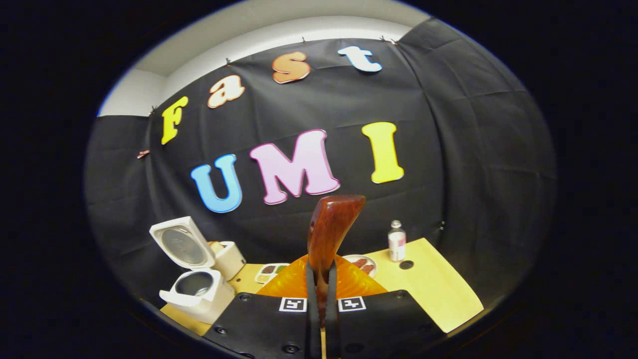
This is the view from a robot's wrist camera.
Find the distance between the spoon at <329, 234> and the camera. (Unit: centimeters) I'd say 9.5 centimeters.
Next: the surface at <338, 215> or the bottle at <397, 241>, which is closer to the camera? Pretty sure it's the surface at <338, 215>.
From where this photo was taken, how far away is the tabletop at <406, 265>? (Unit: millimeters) The tabletop at <406, 265> sits about 441 millimeters away.
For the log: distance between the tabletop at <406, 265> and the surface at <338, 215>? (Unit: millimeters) My estimate is 557 millimeters.
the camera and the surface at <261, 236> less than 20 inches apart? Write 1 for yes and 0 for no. 0
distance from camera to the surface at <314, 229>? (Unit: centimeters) I'd estimate 9.9 centimeters.
